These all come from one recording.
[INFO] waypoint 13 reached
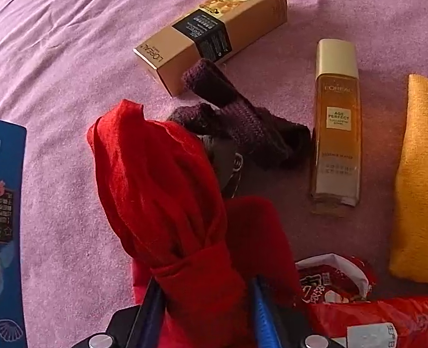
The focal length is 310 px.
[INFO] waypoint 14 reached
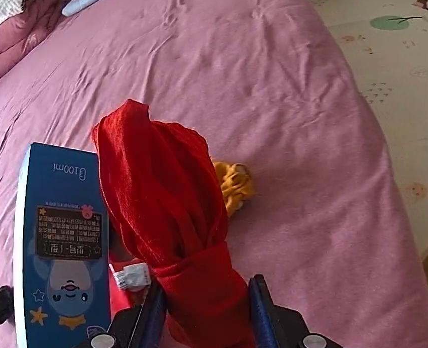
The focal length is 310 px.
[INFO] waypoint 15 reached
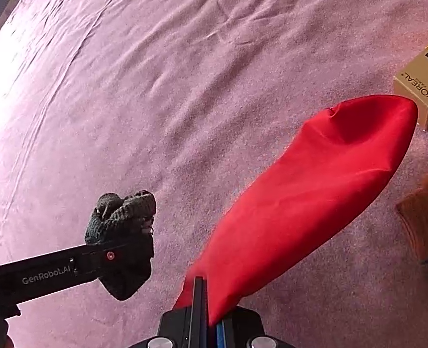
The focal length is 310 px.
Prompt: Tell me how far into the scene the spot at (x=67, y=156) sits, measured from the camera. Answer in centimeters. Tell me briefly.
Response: It's roughly 39.6 cm from the lens.

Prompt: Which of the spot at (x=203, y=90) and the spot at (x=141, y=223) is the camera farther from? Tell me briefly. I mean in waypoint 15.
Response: The spot at (x=203, y=90).

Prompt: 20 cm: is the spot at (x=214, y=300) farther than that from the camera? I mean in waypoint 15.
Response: no

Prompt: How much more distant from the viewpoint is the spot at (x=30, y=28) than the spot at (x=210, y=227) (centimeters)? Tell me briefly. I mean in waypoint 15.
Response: 48.8 cm behind.

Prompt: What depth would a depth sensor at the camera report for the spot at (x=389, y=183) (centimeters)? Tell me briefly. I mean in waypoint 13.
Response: 17.2 cm.

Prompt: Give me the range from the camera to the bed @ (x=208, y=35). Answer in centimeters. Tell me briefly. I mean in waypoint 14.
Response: Maybe 62.7 cm.

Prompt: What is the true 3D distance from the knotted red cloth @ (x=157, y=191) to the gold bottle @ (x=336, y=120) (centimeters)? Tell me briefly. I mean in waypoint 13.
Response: Approximately 11.7 cm.

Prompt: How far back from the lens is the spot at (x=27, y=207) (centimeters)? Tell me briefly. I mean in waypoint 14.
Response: 13.9 cm, roughly.

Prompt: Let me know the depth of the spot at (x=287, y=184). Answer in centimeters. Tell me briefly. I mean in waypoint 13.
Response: I'd say 18.6 cm.

